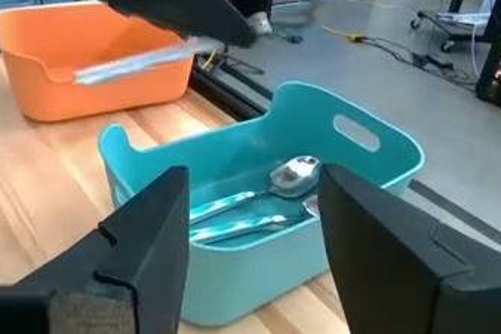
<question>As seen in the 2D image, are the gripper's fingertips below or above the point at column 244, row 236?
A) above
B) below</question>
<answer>A</answer>
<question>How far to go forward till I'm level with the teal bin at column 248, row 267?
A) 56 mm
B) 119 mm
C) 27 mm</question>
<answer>B</answer>
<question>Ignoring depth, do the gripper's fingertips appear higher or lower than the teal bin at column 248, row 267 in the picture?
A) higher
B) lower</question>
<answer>A</answer>
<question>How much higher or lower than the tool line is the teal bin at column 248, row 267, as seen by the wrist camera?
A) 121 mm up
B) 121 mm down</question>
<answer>B</answer>
